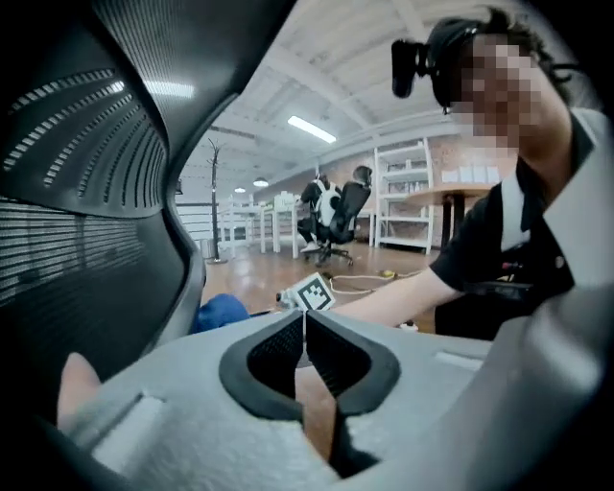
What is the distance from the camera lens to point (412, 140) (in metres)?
2.295

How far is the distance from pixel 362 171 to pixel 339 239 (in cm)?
76.6

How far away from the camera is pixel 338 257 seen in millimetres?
2020

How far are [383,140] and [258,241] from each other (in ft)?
12.825

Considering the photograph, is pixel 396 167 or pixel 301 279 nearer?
pixel 301 279

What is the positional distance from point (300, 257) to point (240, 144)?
3.660 metres

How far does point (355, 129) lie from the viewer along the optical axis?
2979 mm

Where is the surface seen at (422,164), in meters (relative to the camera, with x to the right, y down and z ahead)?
(2.310, -1.534, 2.188)

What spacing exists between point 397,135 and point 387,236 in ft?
7.657

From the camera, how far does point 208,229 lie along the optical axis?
267.7 centimetres

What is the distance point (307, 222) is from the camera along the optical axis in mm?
1819

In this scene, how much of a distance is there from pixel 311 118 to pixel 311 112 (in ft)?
0.620

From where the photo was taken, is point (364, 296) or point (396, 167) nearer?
point (364, 296)

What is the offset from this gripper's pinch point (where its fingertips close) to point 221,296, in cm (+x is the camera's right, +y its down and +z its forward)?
(-15.2, 4.1, 10.6)

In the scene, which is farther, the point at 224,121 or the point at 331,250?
the point at 224,121

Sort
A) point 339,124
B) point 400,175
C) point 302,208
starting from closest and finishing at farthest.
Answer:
point 302,208 → point 400,175 → point 339,124

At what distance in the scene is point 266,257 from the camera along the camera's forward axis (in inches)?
81.73

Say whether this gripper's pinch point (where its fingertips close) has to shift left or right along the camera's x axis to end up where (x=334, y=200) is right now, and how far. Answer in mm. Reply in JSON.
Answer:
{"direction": "right", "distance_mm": 318}

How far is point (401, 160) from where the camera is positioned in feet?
8.056

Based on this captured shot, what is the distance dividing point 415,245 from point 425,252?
24.6cm

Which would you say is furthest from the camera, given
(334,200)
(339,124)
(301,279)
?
(339,124)

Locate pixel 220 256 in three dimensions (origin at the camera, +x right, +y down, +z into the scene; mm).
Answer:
(-1340, 232, 2059)

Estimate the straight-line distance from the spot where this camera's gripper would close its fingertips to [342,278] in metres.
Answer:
1.257

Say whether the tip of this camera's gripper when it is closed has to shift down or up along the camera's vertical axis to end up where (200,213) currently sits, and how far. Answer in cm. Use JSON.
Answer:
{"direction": "up", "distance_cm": 64.2}

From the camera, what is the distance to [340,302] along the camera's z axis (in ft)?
2.956

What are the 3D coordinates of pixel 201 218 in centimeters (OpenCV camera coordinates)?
(-215.0, -48.9, 259.3)

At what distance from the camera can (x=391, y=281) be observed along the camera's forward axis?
3.793 ft
